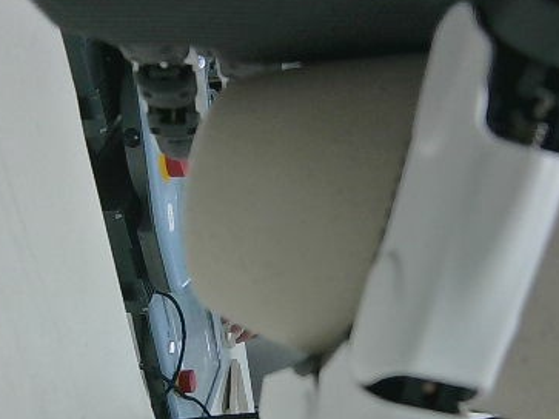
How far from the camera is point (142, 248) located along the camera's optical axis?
647 millimetres

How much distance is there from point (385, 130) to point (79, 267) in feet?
1.416

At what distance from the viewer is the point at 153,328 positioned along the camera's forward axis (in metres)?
0.788

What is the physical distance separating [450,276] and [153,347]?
75.6cm

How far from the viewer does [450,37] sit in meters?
0.079

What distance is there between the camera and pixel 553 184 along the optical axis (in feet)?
0.251

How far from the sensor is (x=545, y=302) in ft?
0.292

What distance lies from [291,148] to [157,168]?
1.759 ft

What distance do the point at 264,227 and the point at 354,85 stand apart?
0.024m

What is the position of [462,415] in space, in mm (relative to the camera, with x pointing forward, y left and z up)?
(88, -23, -25)

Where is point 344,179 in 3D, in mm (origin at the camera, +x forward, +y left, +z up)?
(98, -9, 4)

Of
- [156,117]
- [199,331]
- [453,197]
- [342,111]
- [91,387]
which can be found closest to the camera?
[453,197]

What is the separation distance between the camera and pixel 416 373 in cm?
8.5

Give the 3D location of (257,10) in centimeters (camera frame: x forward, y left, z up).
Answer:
(8.7, 0.3, 2.4)

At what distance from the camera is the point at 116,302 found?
1.836 feet

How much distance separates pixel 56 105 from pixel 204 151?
0.395 meters

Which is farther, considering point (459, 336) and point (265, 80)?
point (265, 80)

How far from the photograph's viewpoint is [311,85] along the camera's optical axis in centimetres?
10.4

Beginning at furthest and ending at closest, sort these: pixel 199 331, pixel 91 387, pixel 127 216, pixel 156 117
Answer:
pixel 199 331 > pixel 127 216 > pixel 91 387 > pixel 156 117

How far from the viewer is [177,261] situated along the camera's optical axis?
25.98 inches

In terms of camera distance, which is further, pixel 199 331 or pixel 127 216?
pixel 199 331
